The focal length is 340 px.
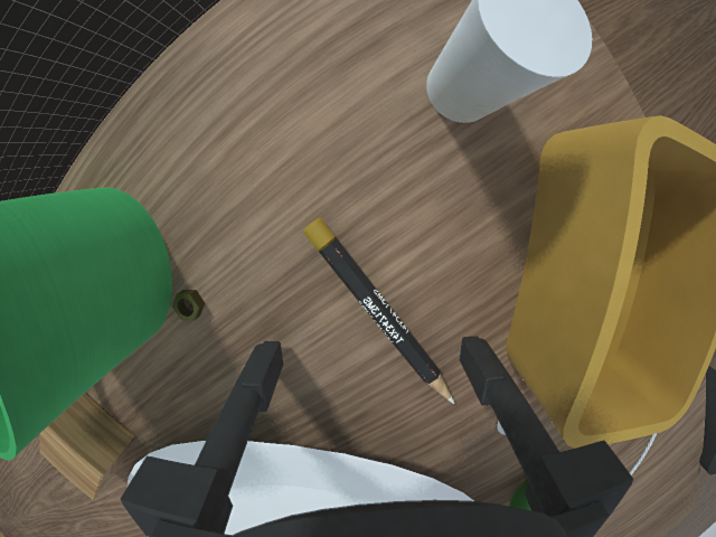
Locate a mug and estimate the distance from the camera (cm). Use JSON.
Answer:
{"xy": [72, 300], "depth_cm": 8.1}

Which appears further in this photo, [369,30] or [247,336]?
[247,336]

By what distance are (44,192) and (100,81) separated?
0.313 meters

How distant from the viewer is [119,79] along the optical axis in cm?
46.2

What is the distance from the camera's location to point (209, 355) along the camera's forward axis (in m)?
0.155

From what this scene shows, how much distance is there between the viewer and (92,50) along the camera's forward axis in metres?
0.347

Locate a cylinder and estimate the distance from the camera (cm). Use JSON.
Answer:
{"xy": [507, 55], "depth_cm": 5.6}

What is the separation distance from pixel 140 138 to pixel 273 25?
0.258 feet

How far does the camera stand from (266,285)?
144 millimetres

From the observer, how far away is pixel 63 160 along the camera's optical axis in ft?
1.666

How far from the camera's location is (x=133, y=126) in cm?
12.7

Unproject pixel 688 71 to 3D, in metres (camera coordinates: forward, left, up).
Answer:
(0.591, -1.063, 0.635)

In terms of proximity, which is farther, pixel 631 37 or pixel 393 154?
pixel 631 37

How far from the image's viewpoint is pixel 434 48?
11.7cm

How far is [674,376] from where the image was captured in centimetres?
10.0

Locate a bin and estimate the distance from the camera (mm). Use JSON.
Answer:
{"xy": [596, 273], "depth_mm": 86}

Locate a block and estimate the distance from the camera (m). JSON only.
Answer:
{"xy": [86, 445], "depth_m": 0.141}

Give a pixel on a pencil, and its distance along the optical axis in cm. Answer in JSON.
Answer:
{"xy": [375, 304], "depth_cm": 13.6}

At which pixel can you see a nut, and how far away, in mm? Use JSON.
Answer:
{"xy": [182, 307], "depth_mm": 146}

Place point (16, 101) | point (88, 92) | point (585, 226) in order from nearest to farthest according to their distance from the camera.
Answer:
point (585, 226) < point (16, 101) < point (88, 92)

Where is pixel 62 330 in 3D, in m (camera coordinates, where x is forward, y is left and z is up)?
(0.075, 0.090, -0.019)

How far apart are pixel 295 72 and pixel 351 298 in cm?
9.7

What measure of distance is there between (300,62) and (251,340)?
0.124 meters
